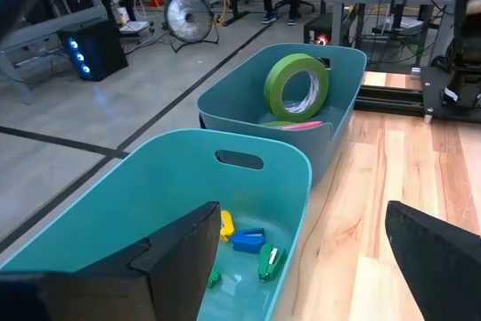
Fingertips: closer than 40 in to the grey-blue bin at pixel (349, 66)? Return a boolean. True
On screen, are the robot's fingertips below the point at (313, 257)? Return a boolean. False
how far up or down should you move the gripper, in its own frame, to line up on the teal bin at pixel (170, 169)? 2.6 in down
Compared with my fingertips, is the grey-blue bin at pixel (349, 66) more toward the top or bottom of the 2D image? Top
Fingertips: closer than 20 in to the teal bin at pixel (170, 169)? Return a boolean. True
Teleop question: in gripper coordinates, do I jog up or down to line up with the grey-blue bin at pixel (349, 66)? Up
